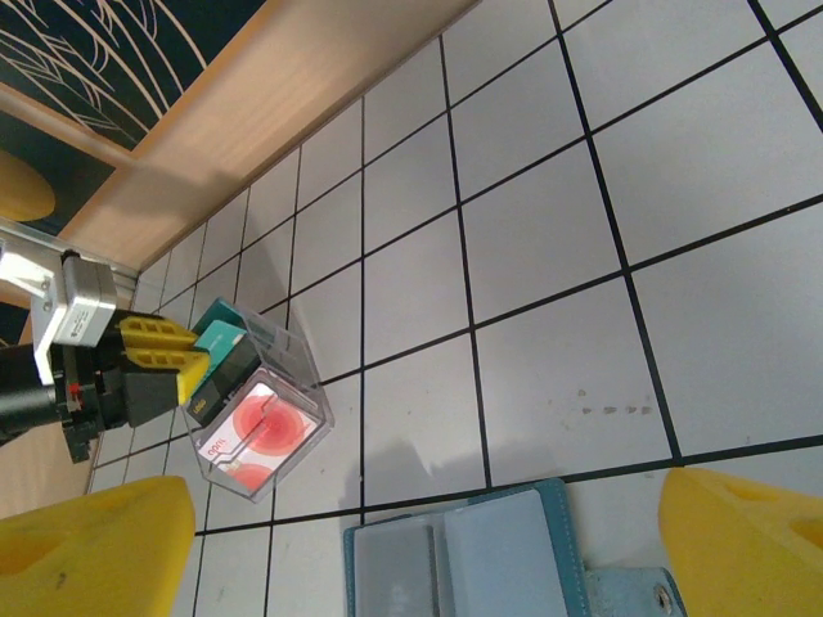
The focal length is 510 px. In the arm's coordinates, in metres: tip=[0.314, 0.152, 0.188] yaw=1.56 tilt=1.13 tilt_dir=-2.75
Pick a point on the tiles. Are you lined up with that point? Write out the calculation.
Tiles: pixel (414, 277)
Spot straight below the gripper: (697, 550)
Error right in the picture ≈ -0.141 m
Error up in the picture ≈ 0.194 m
Picture right, in the arm's axes = (cos(yaw), sin(yaw)) = (cos(1.56), sin(1.56)) = (0.011, 1.000)
Picture up, in the arm's axes = (-sin(yaw), cos(yaw)) = (-1.000, 0.011)
Move = error right × picture right + error up × picture up = -0.141 × (0.011, 1.000) + 0.194 × (-1.000, 0.011) = (-0.196, -0.139) m
Target = tip + move = (0.314, 0.152) + (-0.196, -0.139) = (0.118, 0.013) m
Length of the move = √((-0.196)² + (-0.139)²) = 0.240 m
Lined up (within 0.02 m)? 0.240 ≥ 0.02, so no
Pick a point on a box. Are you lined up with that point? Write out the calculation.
Box: pixel (270, 431)
Spot straight below the gripper: (697, 550)
Error right in the picture ≈ -0.263 m
Error up in the picture ≈ 0.097 m
Picture right, in the arm's axes = (cos(yaw), sin(yaw)) = (cos(1.56), sin(1.56)) = (0.011, 1.000)
Picture up, in the arm's axes = (-sin(yaw), cos(yaw)) = (-1.000, 0.011)
Move = error right × picture right + error up × picture up = -0.263 × (0.011, 1.000) + 0.097 × (-1.000, 0.011) = (-0.100, -0.262) m
Target = tip + move = (0.314, 0.152) + (-0.100, -0.262) = (0.214, -0.110) m
Length of the move = √((-0.100)² + (-0.262)²) = 0.280 m
Lined up (within 0.02 m)? 0.280 ≥ 0.02, so no
